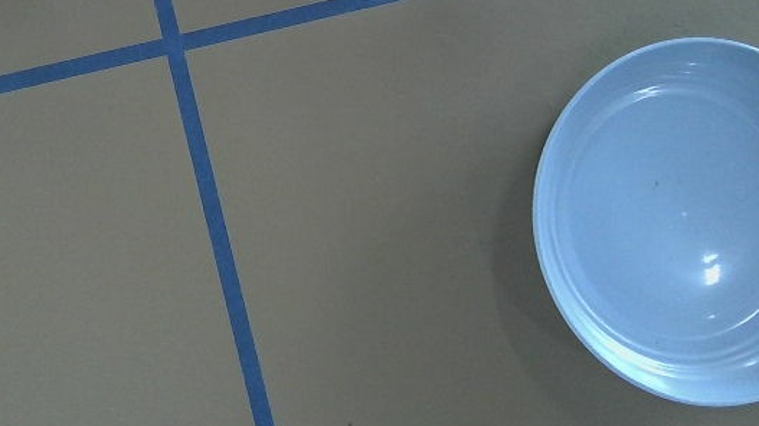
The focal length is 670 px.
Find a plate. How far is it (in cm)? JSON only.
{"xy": [645, 215], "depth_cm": 38.5}
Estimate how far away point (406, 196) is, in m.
0.379
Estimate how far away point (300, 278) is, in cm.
37.1
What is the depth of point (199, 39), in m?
0.379
